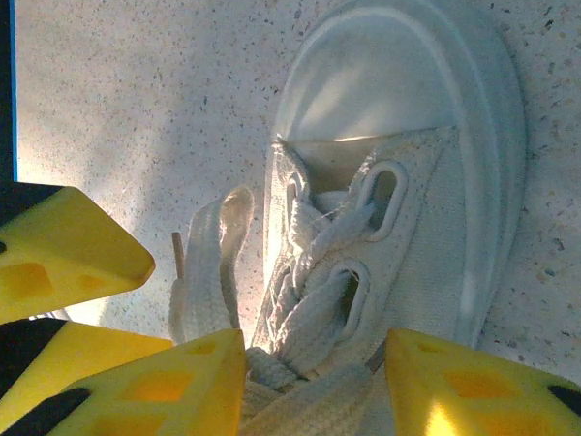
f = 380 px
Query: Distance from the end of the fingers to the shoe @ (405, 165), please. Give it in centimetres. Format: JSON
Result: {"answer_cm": 5.5}
